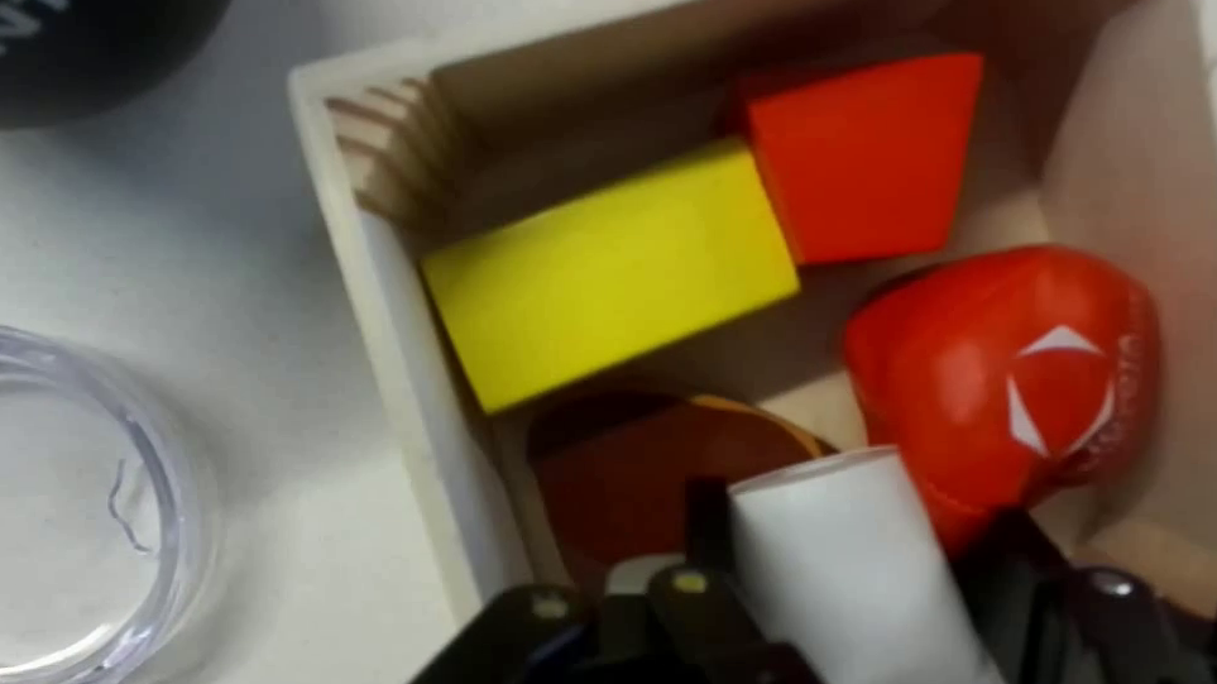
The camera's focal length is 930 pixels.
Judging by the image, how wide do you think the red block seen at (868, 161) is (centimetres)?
3.8

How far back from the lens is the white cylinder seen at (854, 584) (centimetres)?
14.5

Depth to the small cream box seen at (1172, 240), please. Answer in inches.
6.4

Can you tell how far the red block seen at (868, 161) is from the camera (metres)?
0.160

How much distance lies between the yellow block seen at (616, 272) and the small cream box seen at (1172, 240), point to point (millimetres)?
98

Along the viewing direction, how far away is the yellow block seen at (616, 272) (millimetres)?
161

